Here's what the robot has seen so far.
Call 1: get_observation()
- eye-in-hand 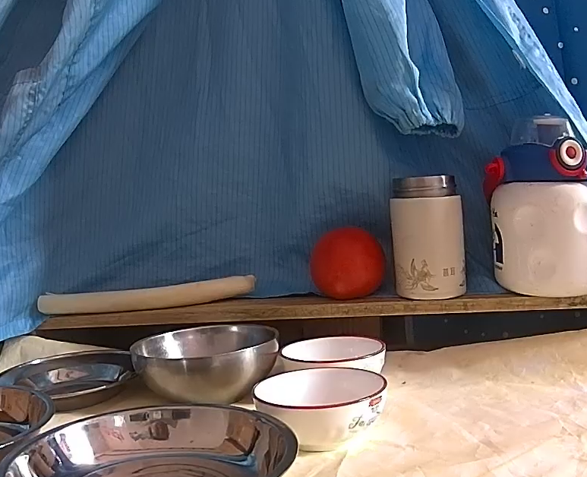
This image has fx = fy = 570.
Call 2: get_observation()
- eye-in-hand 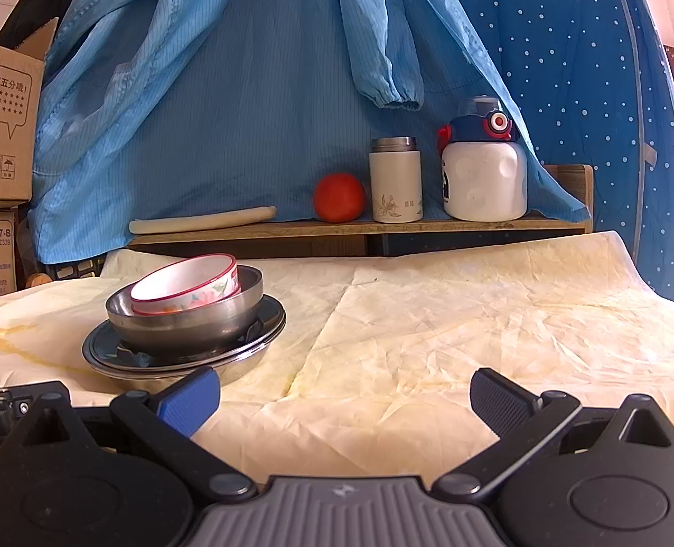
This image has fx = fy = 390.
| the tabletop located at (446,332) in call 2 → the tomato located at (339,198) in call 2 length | 25.6 centimeters |
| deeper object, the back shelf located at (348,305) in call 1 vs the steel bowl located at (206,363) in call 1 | the back shelf |
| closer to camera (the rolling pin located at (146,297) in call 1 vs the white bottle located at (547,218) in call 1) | the white bottle |
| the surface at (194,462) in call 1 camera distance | 29.5 centimeters |
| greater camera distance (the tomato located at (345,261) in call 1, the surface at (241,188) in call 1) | the surface at (241,188) in call 1 |
